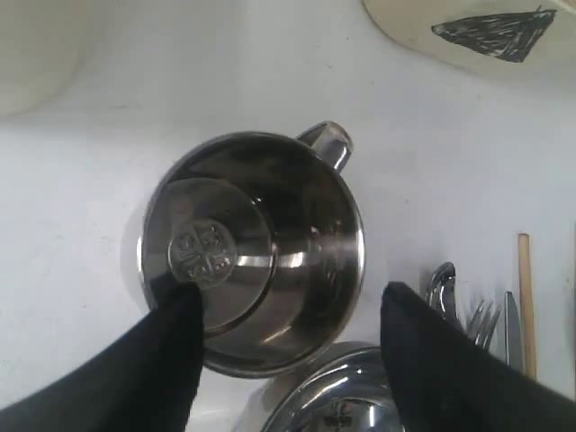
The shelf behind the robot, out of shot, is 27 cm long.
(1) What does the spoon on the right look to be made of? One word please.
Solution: Metal
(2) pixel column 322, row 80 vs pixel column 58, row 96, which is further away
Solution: That would be pixel column 322, row 80.
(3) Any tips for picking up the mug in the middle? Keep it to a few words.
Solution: Grip it by the rim or handle
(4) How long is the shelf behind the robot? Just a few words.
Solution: 27 cm long
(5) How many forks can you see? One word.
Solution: One
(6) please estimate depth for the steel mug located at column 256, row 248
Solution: 9.0 in, roughly.
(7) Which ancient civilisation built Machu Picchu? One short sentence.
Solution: The Inca built Machu Picchu.
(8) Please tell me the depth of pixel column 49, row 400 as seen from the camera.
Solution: It's 2.6 in away.
